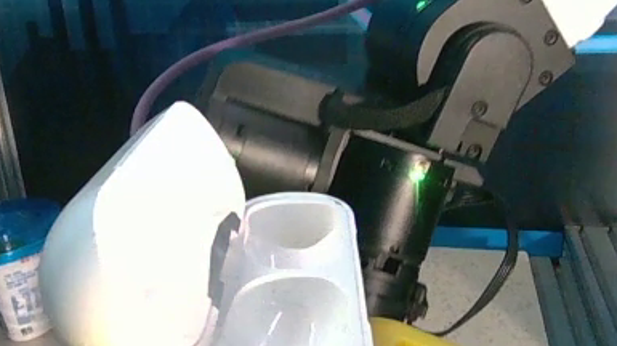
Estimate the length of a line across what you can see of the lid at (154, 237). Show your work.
Real size ≈ 1.9 cm
Edge pixels: (60, 213), (212, 252)
Size in pixels = √((212 − 60)² + (252 − 213)²) = 157 px
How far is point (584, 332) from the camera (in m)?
0.531
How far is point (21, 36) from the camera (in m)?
0.807
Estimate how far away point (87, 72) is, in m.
0.800
